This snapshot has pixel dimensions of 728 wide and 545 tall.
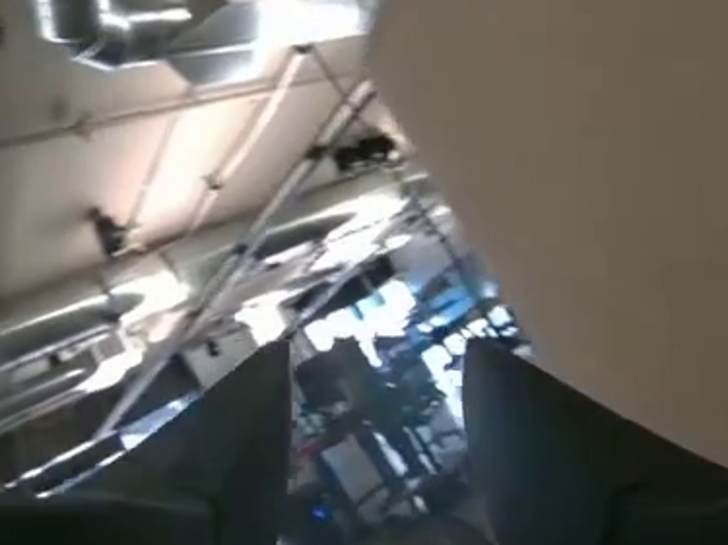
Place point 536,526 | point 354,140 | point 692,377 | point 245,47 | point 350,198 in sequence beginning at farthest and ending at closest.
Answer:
1. point 350,198
2. point 354,140
3. point 245,47
4. point 692,377
5. point 536,526

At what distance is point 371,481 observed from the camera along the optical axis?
4.11m

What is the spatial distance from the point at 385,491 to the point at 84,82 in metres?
2.99

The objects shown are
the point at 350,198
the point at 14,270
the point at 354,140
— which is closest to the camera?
the point at 14,270

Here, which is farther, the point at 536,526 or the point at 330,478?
the point at 330,478

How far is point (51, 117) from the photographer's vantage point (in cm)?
262.4

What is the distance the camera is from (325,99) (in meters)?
3.56

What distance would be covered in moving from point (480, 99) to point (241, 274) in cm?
418.9

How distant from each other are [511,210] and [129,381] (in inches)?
176.81

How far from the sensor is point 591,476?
68 millimetres

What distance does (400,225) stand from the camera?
447.0 cm

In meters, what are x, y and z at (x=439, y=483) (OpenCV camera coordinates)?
(0.474, 1.348, 4.073)

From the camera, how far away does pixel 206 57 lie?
2.36 meters

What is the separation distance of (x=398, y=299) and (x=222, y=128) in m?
1.74

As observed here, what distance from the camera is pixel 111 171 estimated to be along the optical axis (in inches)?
122.33

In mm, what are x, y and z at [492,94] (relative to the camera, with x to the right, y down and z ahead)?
(35, -49, 173)

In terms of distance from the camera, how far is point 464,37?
0.17 metres

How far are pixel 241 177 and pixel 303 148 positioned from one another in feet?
1.39

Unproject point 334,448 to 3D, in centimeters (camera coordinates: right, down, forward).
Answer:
(-20.1, 117.1, 419.5)

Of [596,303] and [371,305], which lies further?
[371,305]

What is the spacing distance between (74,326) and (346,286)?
1810 millimetres

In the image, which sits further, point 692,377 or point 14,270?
point 14,270

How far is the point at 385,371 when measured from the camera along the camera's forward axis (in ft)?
14.06
